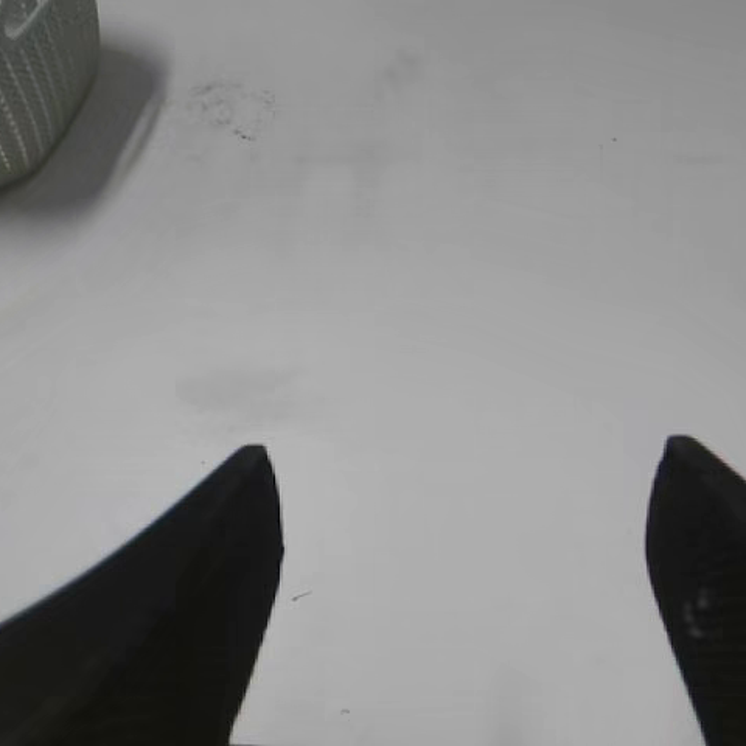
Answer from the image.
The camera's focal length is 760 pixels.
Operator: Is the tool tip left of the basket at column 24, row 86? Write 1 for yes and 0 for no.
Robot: 0
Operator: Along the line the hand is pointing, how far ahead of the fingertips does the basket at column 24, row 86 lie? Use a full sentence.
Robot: To be level with the basket at column 24, row 86, the gripper must still advance 293 mm.
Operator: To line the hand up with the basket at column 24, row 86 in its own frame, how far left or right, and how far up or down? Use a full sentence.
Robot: The alignment correction needed for the basket at column 24, row 86 in the end effector's frame is 208 mm left and 34 mm up.
